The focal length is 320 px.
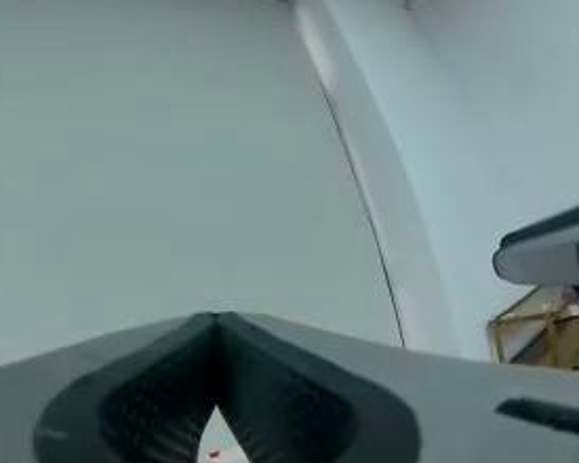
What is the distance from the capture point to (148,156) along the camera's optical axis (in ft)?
2.957

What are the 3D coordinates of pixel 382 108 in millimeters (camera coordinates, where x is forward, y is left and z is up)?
(1301, -411, 504)

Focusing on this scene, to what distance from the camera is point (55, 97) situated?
0.754 meters

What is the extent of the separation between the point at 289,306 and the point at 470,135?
1.487 m

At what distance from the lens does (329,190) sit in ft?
4.279

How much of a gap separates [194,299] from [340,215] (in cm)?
67.0

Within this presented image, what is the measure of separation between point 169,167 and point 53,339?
1.977 feet

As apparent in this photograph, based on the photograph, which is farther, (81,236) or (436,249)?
(436,249)

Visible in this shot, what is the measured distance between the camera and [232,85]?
45.96 inches

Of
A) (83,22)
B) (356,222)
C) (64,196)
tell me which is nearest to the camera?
(64,196)

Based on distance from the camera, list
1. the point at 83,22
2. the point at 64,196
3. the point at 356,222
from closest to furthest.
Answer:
the point at 64,196
the point at 83,22
the point at 356,222

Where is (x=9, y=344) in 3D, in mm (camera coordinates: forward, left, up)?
(592, 652, -321)

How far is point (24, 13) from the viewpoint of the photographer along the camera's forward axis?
2.335 ft

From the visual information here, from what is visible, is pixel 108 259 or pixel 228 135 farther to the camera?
pixel 228 135

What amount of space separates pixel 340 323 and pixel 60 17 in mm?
1553

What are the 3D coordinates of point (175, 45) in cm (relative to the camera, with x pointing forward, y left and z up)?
(106.0, 43.2, 74.1)

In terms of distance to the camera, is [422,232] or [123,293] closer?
[123,293]

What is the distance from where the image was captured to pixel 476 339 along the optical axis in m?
1.254

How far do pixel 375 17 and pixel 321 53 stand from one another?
1.687 ft

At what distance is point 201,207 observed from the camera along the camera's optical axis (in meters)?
0.970

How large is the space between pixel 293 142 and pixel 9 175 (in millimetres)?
1028

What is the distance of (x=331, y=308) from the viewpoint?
1.169m

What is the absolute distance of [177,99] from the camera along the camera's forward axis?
1008mm
